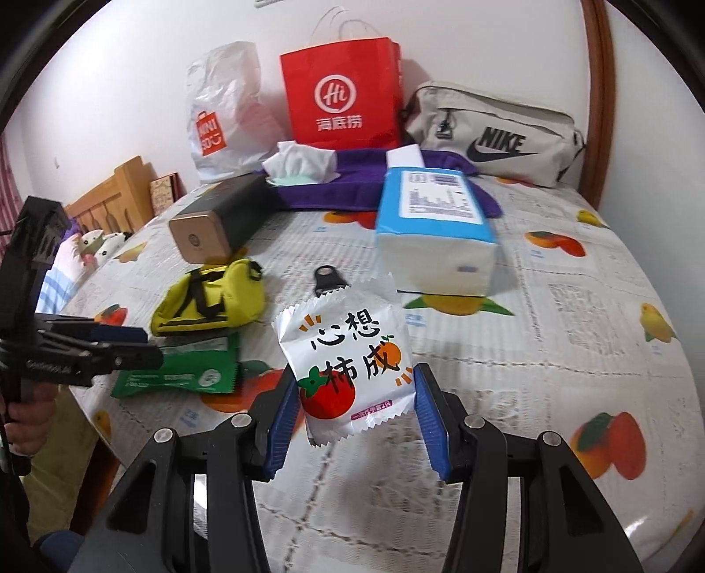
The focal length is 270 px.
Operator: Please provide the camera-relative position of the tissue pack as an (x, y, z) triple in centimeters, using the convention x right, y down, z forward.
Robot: (-9.0, -20.9, 38.0)
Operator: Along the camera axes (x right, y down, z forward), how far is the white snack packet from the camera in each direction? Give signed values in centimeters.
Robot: (-0.4, 2.5, 10.8)
